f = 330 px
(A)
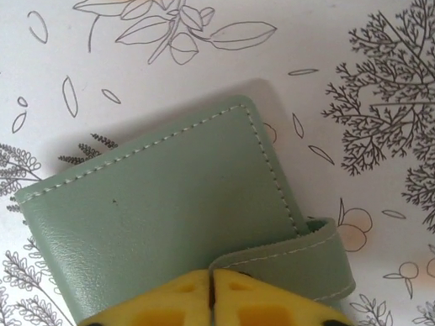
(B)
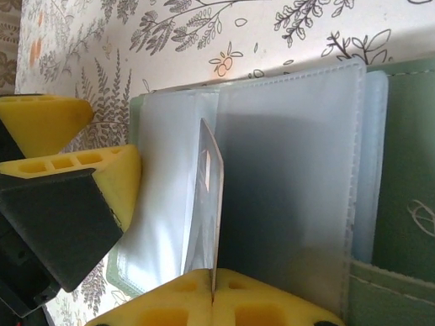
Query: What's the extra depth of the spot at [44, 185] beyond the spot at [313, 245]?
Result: The spot at [44, 185] sits deeper in the scene than the spot at [313, 245], by 0.043m.
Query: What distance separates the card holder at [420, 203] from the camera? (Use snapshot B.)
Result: The card holder at [420, 203] has a depth from the camera of 0.074m.
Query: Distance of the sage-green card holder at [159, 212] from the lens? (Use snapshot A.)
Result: The sage-green card holder at [159, 212] has a depth from the camera of 0.095m.
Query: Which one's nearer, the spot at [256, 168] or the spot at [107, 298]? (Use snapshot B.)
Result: Comparing the spot at [256, 168] with the spot at [107, 298], the nearer to the camera is the spot at [256, 168].
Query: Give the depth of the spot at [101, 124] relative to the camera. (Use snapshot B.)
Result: Relative to the camera, the spot at [101, 124] sits at a depth of 0.226m.
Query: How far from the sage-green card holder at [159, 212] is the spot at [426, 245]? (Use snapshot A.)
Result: The straight-line distance between the spot at [426, 245] and the sage-green card holder at [159, 212] is 0.087m.
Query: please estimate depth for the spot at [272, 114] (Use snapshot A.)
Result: The spot at [272, 114] has a depth from the camera of 0.105m.
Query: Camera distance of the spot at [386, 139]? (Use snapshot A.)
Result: The range from the camera to the spot at [386, 139] is 0.105m.
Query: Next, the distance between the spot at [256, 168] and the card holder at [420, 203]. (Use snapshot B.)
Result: The estimated distance from the card holder at [420, 203] to the spot at [256, 168] is 0.040m.
